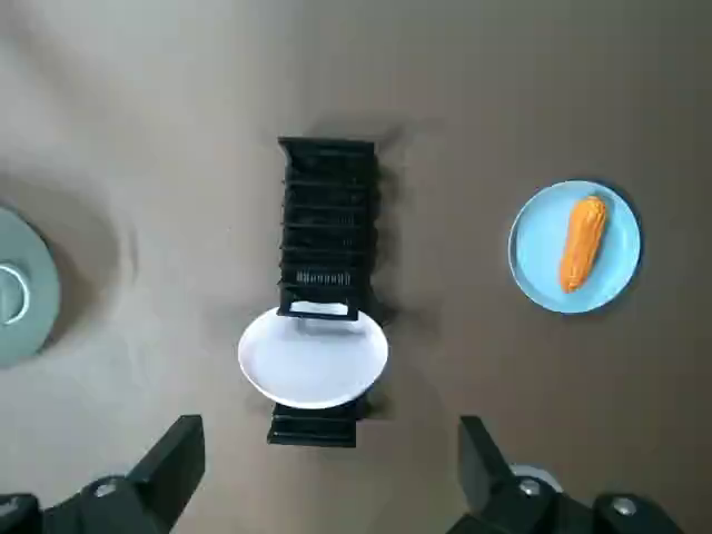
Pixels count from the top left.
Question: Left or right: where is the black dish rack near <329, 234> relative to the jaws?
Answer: Looks like left.

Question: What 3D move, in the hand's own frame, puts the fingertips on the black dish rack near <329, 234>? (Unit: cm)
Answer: It's 3.0 centimeters left, 5.2 centimeters up and 43.1 centimeters forward.

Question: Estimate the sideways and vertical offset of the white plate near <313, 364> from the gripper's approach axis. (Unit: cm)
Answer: Aligning the claw with the white plate near <313, 364> in the gripper's frame takes 4.9 centimeters left and 11.1 centimeters down.

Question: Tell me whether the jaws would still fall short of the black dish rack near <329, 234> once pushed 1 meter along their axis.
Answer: No

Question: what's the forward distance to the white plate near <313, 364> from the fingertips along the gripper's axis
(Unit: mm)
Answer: The white plate near <313, 364> is 379 millimeters ahead.

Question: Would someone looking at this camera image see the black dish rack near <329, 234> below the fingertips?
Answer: No.

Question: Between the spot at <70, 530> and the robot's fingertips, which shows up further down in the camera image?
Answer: The spot at <70, 530> is further down in the camera image.

